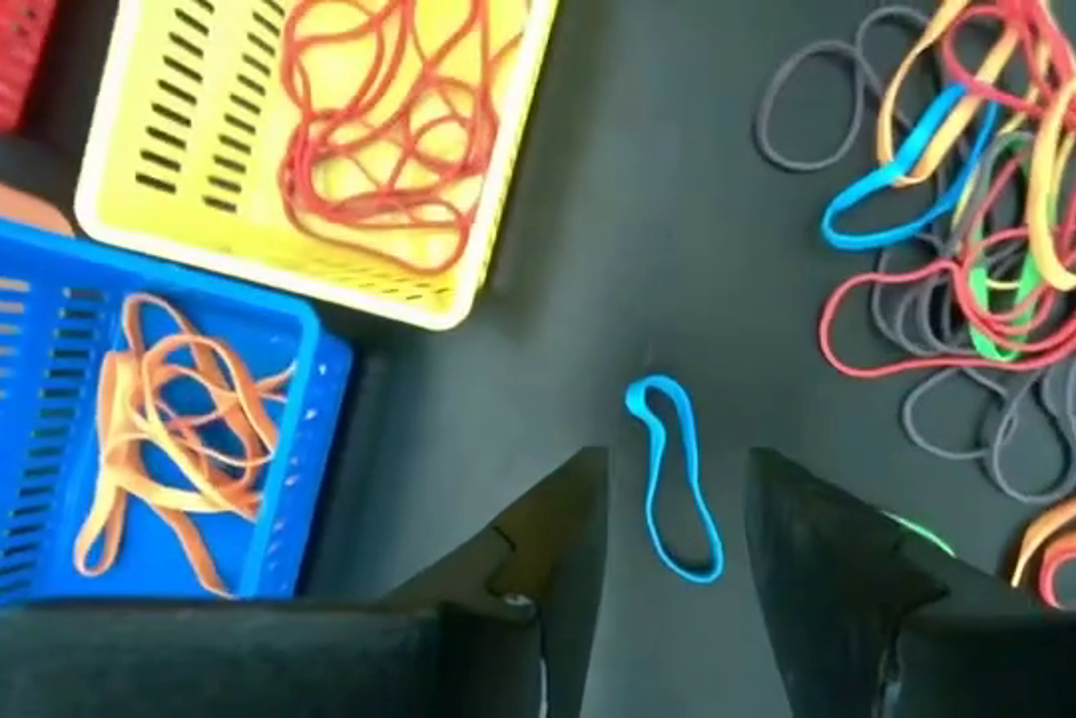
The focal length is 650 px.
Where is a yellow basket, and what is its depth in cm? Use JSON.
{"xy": [238, 148], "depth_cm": 22.0}
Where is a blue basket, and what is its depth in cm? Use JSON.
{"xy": [34, 379], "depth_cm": 21.1}
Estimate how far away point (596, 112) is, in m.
0.230
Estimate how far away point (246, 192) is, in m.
0.225
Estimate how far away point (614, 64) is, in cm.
22.9
